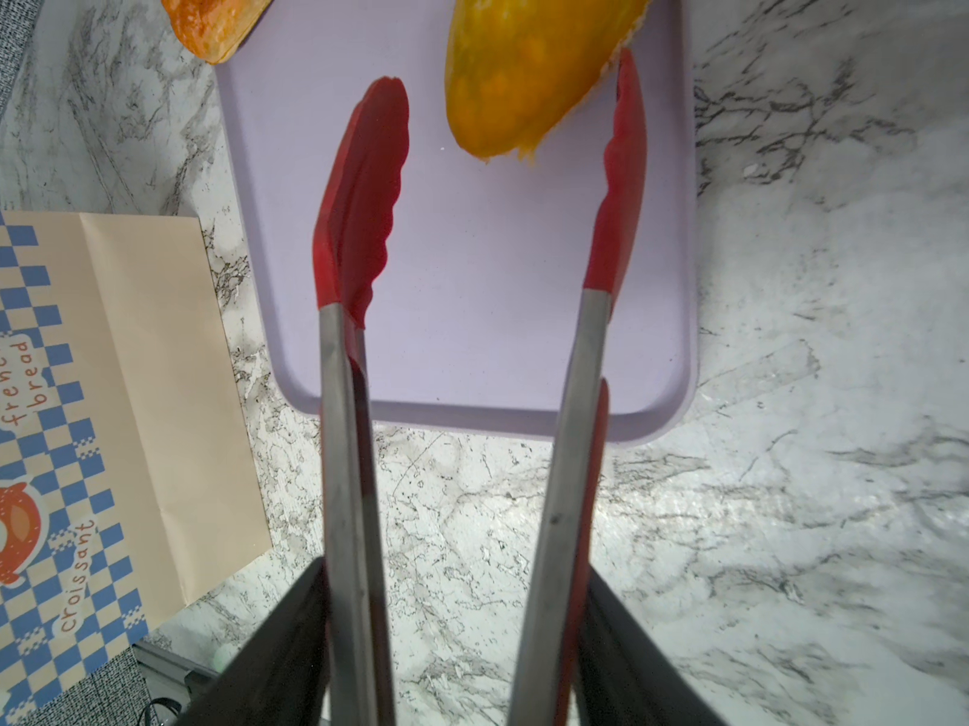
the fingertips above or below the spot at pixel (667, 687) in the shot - above
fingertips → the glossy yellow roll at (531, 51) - 14 centimetres
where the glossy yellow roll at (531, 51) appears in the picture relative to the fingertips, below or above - above
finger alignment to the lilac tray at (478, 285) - 1 centimetre to the right; 2 centimetres up
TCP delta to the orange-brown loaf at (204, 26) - 15 centimetres to the left; 14 centimetres up; 22 centimetres forward
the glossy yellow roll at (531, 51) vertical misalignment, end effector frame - 11 centimetres up
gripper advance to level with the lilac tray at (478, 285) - 14 centimetres
